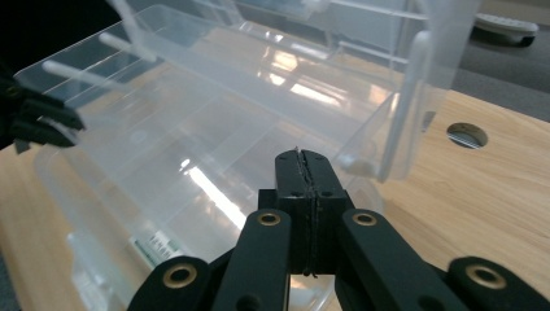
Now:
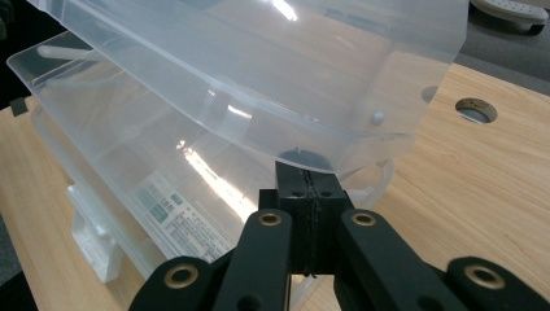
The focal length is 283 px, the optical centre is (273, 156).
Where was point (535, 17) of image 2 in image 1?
[525, 30]
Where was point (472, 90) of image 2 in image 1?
[463, 114]
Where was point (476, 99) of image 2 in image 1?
[467, 123]
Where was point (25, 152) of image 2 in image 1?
[27, 191]
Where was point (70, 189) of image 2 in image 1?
[70, 237]
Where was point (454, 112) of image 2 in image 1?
[446, 137]
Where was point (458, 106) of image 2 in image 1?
[450, 130]
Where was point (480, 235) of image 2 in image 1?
hidden
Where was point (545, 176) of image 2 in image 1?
[538, 202]
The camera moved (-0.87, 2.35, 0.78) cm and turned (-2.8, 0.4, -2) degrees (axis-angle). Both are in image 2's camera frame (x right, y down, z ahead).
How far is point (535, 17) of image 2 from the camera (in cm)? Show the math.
Same point in image 1: (525, 30)
Lens distortion: small
Corrected for the turn = (525, 30) rotated by (2.8, -0.4, 2) degrees = (532, 23)
Parallax in y = 23 - 17 = 6 px, too small to triangulate
Depth by eye ≈ 140.9 cm
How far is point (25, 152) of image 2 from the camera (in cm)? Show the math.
Same point in image 1: (27, 191)
Lens distortion: small
Corrected for the turn = (27, 191) rotated by (2.8, -0.4, 2) degrees = (24, 169)
Parallax in y = 169 - 152 = 17 px
Pixels from centre = 169 - 156 = 13 px
Depth = (focal length · move down - pixels from centre · move ahead) / parallax = (283 · 2.35 - 13 · 0.78) / 17 = (665.05 - 10.14) / 17 = 654.91 / 17 = 38.5 cm
